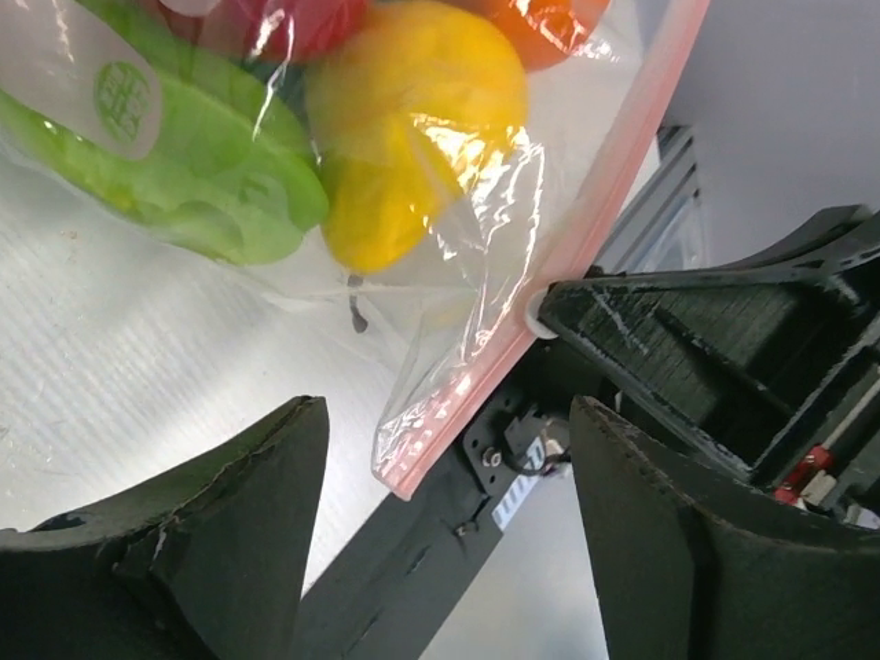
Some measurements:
Q: distance gripper fingertips→the yellow fruit @ (x=395, y=134)? [millimetres] Roughly is fine. Spell it out.
A: seventy-two millimetres
